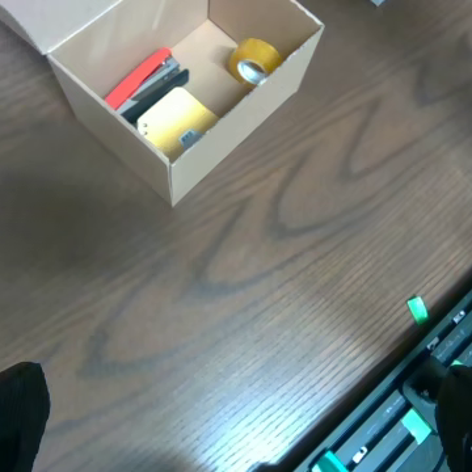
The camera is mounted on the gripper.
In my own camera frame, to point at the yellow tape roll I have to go up.
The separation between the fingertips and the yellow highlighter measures 0.37 meters.
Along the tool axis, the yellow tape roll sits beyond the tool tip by 0.37 meters.
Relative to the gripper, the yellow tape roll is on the right.
